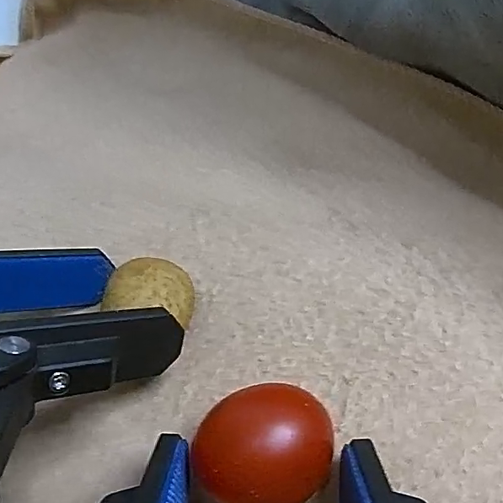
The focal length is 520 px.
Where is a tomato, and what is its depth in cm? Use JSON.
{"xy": [262, 450], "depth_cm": 10.5}
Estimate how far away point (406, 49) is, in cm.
16.7
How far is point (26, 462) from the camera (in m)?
0.135
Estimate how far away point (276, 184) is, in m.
0.173
